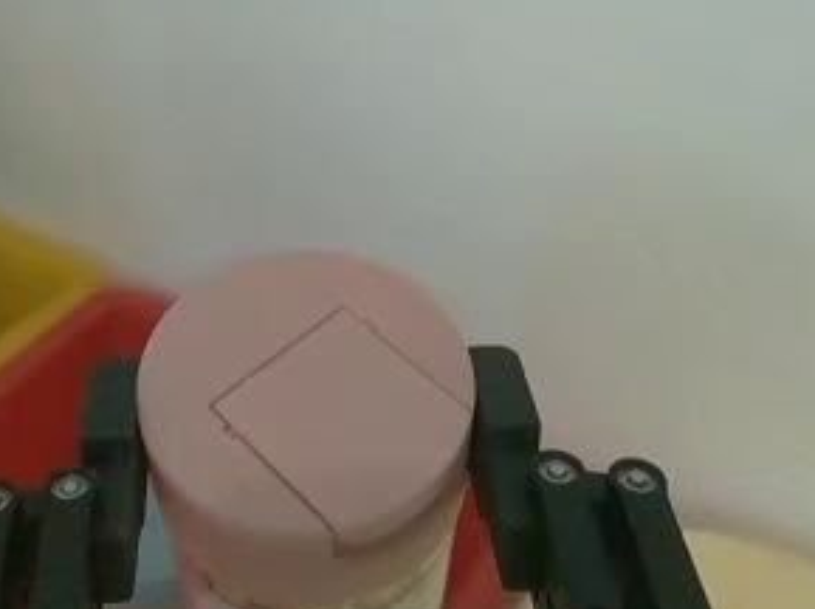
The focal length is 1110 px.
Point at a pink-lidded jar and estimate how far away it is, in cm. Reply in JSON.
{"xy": [305, 379], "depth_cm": 16.2}
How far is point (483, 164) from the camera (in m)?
0.314
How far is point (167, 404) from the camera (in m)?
0.162
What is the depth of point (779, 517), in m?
0.303
